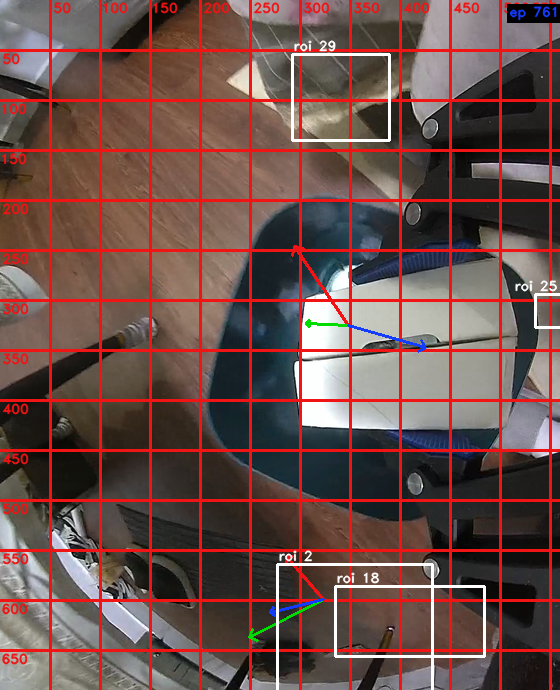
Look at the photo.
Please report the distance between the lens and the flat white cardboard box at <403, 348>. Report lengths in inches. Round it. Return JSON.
{"result_in": 4}
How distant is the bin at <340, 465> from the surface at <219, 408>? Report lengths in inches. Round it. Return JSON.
{"result_in": 5}
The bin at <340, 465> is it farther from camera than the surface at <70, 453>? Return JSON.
{"result": false}
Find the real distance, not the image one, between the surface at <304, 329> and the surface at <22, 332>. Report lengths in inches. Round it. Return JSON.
{"result_in": 47}
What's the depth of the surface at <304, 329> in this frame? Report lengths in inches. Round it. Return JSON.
{"result_in": 4}
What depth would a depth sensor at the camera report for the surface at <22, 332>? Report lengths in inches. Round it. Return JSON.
{"result_in": 32}
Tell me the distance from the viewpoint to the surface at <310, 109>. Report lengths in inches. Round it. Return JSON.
{"result_in": 9}
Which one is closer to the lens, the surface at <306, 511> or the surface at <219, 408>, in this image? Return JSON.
{"result": "surface at <219, 408>"}
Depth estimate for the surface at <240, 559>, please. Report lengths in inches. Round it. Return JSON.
{"result_in": 25}
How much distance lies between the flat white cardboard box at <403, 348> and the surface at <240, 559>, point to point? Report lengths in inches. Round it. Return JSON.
{"result_in": 32}
